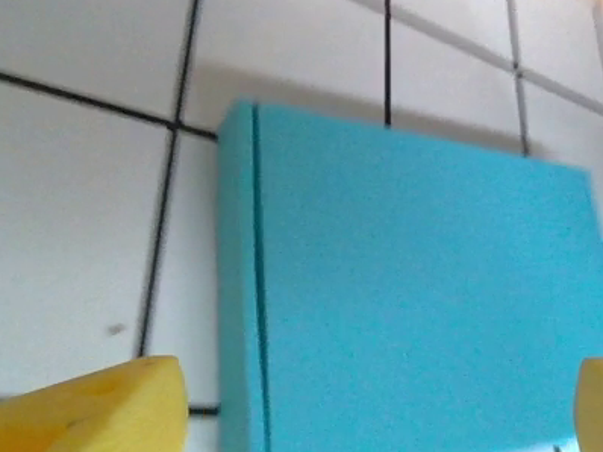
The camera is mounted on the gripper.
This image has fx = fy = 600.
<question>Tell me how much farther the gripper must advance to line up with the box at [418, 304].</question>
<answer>Roughly 114 mm.</answer>
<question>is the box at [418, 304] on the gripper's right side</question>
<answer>Yes.</answer>
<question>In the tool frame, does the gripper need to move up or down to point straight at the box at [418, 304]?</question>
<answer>Down.</answer>
